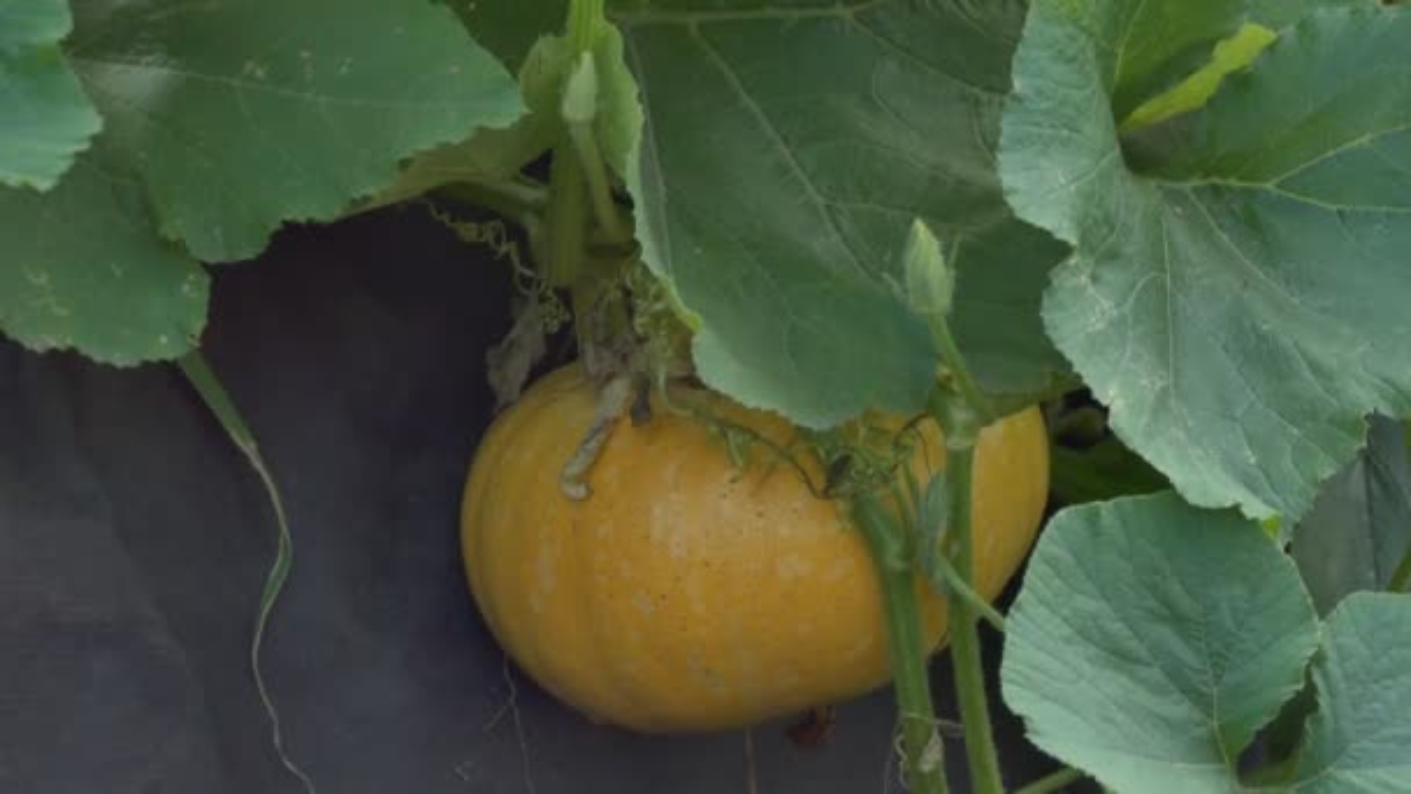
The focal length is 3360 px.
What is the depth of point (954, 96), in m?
1.541
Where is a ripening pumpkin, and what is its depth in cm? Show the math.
Position in the image: (699, 562)
Opposite edges: (467, 562), (1015, 562)
Apparent size = 1015 - 467 = 548 px
Actual size ≈ 25.0 cm
Depth = focal length · actual size / apparent size = 3360 · 25.0 / 548 = 153.3 cm
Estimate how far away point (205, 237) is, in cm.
140.0
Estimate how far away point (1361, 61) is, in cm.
145.2
